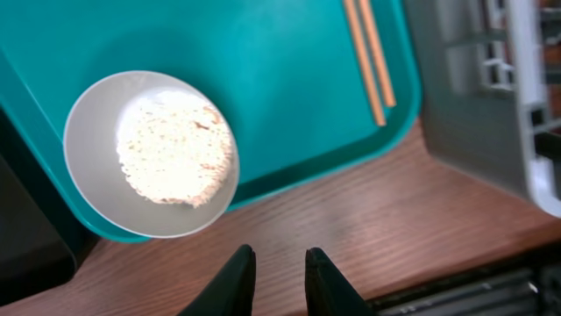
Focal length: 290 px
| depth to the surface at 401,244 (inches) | 10.6 |
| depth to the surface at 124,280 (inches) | 11.3 |
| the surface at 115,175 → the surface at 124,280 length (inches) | 5.0 |
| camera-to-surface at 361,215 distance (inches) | 10.3 |
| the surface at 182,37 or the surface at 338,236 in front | surface at 182,37 |
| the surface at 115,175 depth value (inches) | 9.0 |
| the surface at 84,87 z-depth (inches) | 9.0 |
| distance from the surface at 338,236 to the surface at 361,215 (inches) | 1.2 |
